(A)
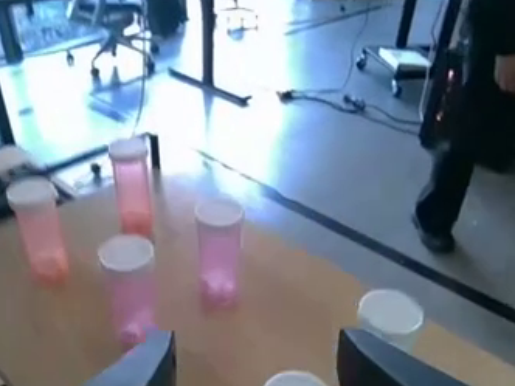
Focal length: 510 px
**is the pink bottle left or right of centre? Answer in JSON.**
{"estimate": "left"}

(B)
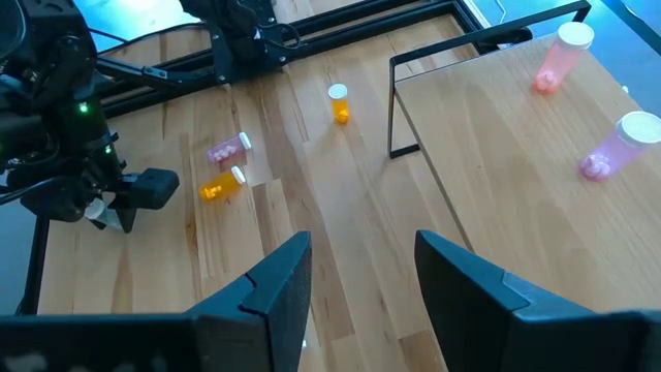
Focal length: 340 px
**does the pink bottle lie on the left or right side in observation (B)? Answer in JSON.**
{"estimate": "right"}

